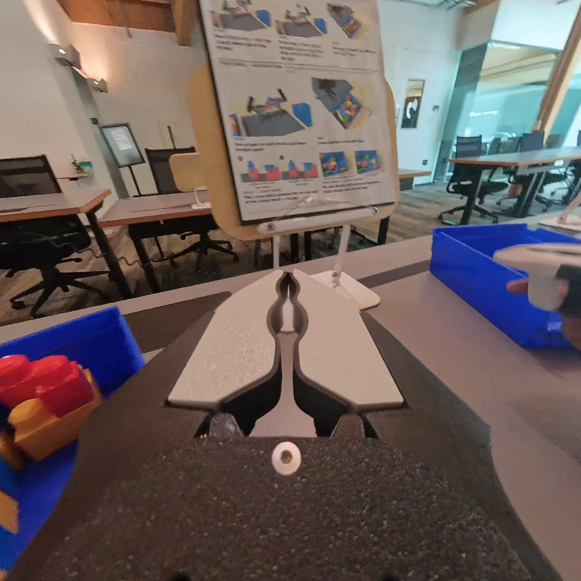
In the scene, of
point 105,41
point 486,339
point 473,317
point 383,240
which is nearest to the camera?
point 486,339

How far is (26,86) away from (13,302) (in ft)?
9.699

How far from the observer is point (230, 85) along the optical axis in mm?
333

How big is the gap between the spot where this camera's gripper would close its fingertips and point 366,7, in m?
0.513

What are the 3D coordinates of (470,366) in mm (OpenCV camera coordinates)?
(247, 104, 335)

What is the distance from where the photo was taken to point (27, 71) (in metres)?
2.872

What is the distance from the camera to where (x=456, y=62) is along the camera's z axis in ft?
15.846

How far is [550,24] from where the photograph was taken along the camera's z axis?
4.495m

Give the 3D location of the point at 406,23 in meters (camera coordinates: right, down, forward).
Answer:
(1.966, -4.530, 4.140)

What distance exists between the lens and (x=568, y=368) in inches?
12.86

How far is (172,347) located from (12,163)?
2676 millimetres

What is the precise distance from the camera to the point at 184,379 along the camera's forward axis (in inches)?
2.70

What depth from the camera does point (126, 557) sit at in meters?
0.037

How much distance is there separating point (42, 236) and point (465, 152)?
169.42 inches

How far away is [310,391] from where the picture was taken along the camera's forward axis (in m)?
0.069

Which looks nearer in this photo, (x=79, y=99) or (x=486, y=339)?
(x=486, y=339)

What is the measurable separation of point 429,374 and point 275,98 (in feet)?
1.377

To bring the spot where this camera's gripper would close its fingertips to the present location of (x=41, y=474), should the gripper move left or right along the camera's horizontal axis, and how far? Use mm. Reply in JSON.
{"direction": "left", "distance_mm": 245}

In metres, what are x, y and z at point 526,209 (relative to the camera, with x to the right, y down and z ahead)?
(3.229, -1.114, 3.341)

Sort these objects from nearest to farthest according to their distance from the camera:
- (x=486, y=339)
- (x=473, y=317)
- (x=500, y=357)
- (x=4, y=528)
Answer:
(x=4, y=528)
(x=500, y=357)
(x=486, y=339)
(x=473, y=317)

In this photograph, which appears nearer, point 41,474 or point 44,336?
point 41,474

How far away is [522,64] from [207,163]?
296.66 inches

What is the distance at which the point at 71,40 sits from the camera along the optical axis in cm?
407.9

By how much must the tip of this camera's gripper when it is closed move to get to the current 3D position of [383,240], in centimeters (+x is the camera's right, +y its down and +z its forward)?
(99.5, -52.8, 247.0)

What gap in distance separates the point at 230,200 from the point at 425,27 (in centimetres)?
647.4

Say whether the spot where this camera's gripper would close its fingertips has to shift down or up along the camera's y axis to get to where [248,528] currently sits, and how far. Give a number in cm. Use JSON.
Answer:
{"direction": "down", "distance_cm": 4.9}

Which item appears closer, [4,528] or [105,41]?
[4,528]
